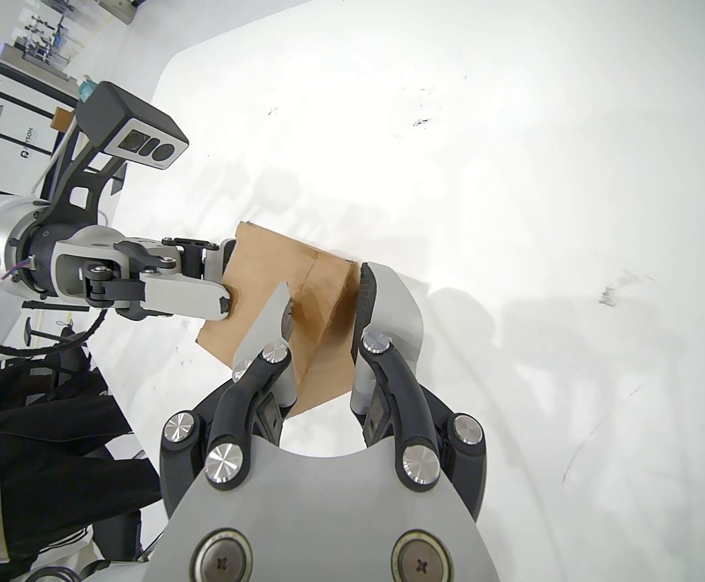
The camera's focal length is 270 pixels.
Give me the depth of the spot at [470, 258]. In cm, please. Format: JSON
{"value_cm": 16.5}

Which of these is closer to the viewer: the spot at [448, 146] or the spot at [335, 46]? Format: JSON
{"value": "spot at [448, 146]"}

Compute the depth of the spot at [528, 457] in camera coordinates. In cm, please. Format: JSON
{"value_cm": 13.5}

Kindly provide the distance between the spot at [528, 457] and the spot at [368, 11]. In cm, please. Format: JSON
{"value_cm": 37.7}

